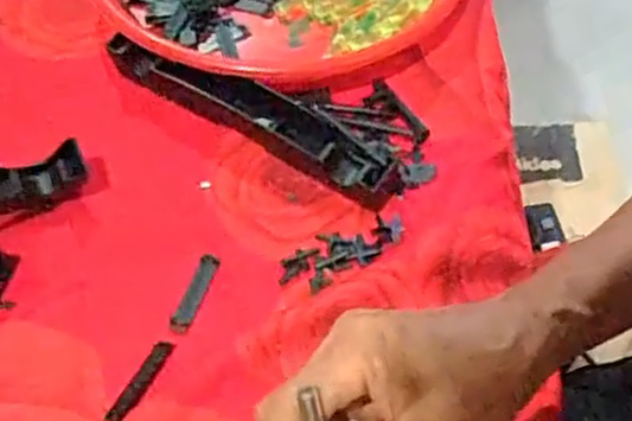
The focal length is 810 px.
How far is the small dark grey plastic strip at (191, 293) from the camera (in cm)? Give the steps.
Opposite edges: (214, 255), (175, 333)
Physical size ≈ 4.5 cm
Apparent size = sqrt((214 - 175)^2 + (333 - 255)^2) = 87 px
Depth = focal length * physical size / apparent size = 810 * 4.5 / 87 = 41.9 cm
